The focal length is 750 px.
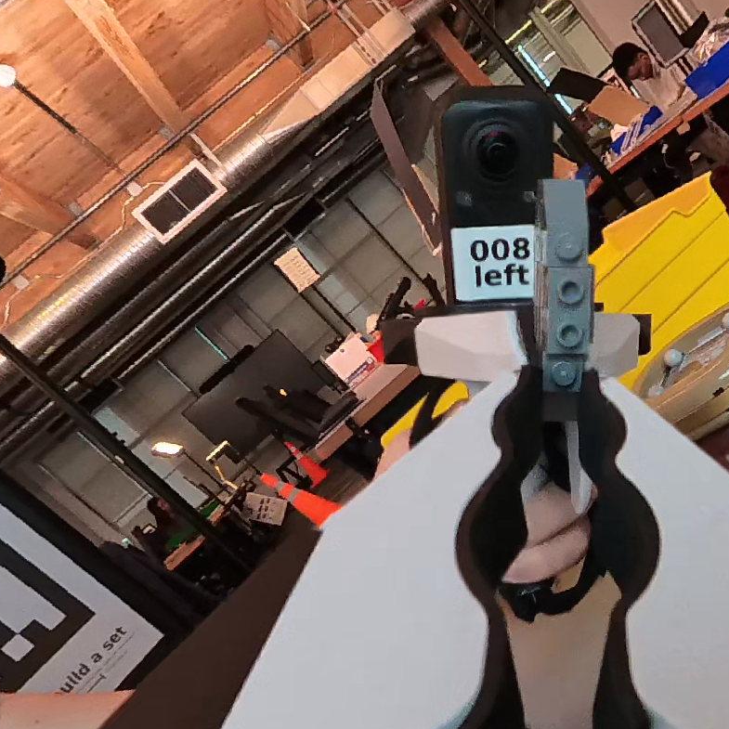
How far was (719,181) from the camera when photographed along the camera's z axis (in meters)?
3.72

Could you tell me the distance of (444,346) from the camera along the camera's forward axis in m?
0.20

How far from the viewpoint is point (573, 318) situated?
134 millimetres

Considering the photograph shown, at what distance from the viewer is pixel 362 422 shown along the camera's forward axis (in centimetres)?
173.1

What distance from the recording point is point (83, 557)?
0.86 metres

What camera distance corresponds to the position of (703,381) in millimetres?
318
